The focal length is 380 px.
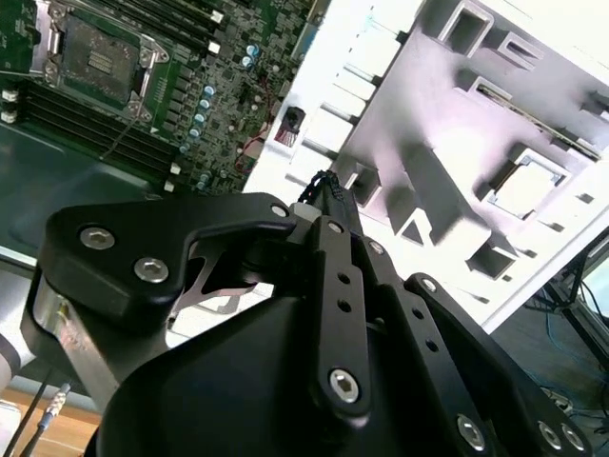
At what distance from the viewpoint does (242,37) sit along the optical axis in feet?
0.988

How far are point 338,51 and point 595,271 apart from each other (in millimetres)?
1510

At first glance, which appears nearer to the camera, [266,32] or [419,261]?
[266,32]

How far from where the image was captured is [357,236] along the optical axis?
0.427 ft

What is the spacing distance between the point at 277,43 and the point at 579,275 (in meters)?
1.218

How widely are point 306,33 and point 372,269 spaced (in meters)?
0.146

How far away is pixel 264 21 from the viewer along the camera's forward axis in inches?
11.61

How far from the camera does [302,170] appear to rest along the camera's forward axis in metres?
0.381

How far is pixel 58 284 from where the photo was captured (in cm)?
7.2

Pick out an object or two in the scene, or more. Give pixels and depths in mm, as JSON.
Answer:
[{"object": "cpu", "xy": [529, 184], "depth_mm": 356}]

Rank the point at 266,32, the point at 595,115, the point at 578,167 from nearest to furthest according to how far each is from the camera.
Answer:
the point at 266,32, the point at 595,115, the point at 578,167

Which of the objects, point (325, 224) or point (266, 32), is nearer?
point (325, 224)

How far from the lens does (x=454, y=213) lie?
247 millimetres

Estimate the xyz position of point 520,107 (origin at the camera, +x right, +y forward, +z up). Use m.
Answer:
(0.194, 0.334, 0.106)

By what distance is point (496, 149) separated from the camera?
1.169 feet

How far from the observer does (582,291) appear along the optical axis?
44.03 inches

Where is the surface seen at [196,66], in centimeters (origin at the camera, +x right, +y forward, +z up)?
(-8.9, 31.4, 13.3)

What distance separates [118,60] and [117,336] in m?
0.311
